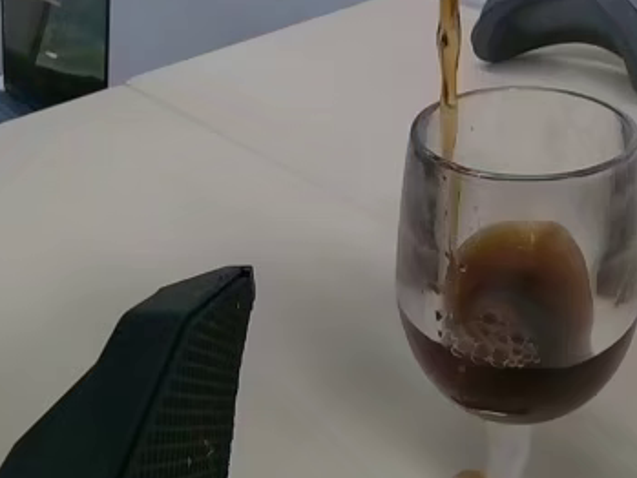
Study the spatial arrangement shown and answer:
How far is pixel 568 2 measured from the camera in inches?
22.94

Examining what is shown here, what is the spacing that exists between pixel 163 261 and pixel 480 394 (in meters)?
0.259

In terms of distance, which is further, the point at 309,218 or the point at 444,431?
the point at 309,218

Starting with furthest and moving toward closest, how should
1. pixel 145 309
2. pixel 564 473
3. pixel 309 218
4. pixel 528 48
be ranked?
pixel 528 48
pixel 309 218
pixel 564 473
pixel 145 309

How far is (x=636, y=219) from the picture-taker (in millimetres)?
177

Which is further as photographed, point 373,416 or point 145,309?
point 373,416

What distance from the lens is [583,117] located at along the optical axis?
0.634 feet

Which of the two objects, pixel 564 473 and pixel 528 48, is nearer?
pixel 564 473

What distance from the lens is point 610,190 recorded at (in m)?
0.166

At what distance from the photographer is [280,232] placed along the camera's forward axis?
1.409 feet

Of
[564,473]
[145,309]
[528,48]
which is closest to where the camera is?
[145,309]

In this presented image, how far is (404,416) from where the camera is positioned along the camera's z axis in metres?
0.301

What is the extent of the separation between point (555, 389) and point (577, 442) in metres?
0.109

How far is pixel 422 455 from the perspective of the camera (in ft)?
0.930

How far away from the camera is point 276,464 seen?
290 mm

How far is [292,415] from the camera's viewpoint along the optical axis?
30.9cm

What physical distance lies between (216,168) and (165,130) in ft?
0.285

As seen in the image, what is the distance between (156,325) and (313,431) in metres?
0.234

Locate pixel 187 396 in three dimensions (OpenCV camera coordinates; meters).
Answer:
(-0.013, 0.016, 0.075)

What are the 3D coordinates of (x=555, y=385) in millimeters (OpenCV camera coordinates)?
(61, 38, 184)

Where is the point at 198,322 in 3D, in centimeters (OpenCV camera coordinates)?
(-1.3, 0.9, 7.9)

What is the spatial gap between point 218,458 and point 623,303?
13.1 centimetres
